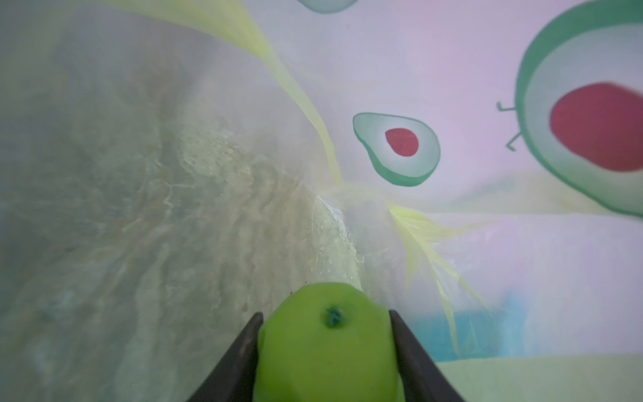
[request] Please determine how far apart the green fruit at pixel column 327, row 344 and point column 188, row 90 are. Tell me briefly.
[reply] Estimated: 16.6 centimeters.
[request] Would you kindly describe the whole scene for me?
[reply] A gripper with dark fingers holds a rounded green object at the bottom of the view. Behind it is a pale surface printed with cartoon avocados, next to a blurry grey-brown area. Thin, translucent yellowish material seems to stretch across part of the view.
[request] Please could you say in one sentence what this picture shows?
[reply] It shows a close-up of a gripper holding a round green object in front of a pale avocado-patterned surface.
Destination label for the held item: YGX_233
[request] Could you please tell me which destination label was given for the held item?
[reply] The destination label is YGX_233.
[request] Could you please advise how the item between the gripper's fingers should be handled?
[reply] Gently, without squeezing hard.
[request] Check which of point column 190, row 143 and point column 340, row 278 is farther from the camera. Answer in a sentence.
[reply] I think point column 340, row 278.
